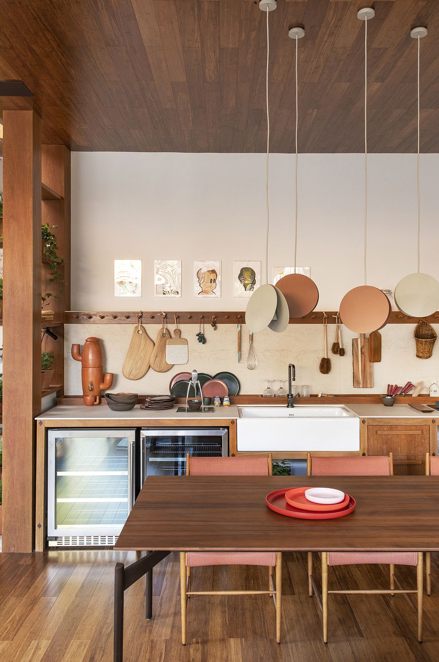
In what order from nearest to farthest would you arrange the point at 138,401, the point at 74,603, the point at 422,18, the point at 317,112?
the point at 422,18
the point at 74,603
the point at 317,112
the point at 138,401

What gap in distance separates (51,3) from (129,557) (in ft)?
10.9

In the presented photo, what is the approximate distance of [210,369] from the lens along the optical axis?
15.0 ft

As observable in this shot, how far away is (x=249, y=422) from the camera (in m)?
3.85

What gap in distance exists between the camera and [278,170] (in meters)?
4.62

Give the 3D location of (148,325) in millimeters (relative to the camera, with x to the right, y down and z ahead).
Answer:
(-628, -46, 4568)

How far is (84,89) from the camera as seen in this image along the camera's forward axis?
328 cm

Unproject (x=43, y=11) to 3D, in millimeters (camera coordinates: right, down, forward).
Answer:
(-857, -1562, 2467)

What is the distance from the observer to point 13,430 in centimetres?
366

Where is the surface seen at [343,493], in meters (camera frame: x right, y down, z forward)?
(0.59, 0.76, 2.46)

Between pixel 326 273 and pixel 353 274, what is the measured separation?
25cm

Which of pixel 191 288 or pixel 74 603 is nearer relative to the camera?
pixel 74 603

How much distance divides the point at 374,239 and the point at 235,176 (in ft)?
4.52

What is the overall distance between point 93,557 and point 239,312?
7.37 ft

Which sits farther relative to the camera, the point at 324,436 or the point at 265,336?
the point at 265,336

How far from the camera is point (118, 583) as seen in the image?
1.94m

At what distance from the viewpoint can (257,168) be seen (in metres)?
4.62

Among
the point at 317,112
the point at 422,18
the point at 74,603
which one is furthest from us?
the point at 317,112

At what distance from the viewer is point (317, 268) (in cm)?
465

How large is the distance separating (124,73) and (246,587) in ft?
10.5

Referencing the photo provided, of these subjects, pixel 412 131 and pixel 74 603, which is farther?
pixel 412 131

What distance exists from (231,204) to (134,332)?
144cm

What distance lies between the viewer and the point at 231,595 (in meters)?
2.78
